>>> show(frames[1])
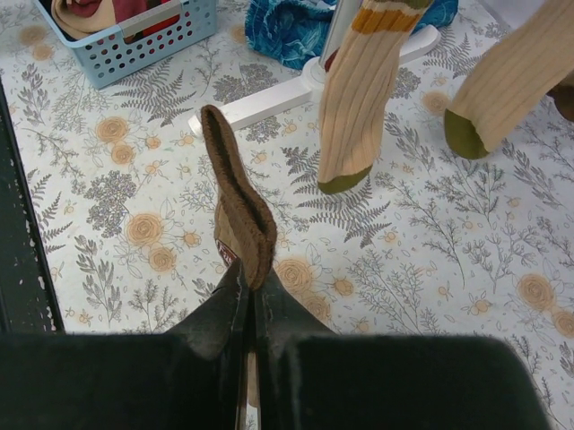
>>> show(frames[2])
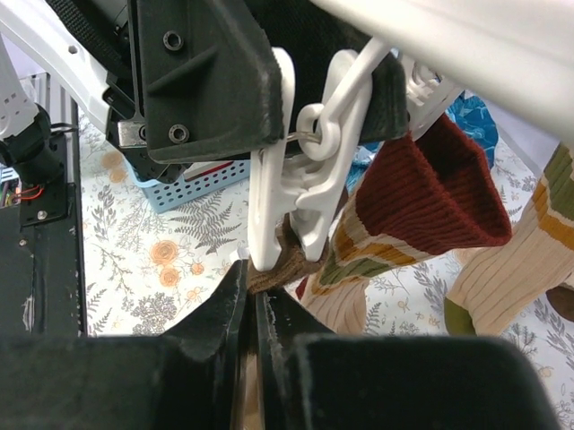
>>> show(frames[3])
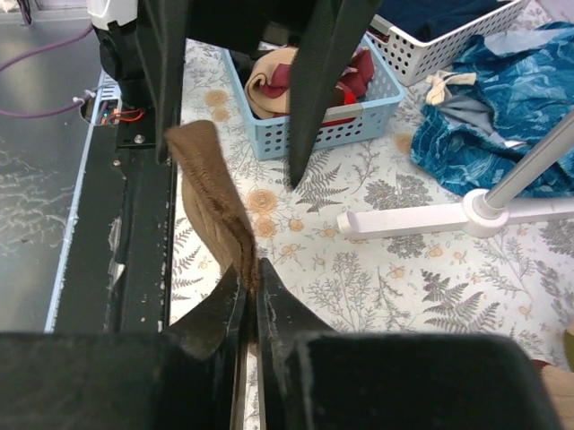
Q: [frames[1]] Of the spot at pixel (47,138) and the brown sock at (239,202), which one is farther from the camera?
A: spot at pixel (47,138)
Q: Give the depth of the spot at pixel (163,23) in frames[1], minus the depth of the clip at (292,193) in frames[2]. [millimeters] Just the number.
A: 390
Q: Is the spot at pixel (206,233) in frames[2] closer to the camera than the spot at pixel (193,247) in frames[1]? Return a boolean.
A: False
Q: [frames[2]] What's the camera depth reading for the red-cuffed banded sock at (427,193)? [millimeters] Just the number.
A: 145
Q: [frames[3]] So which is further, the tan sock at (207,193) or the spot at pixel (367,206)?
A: spot at pixel (367,206)
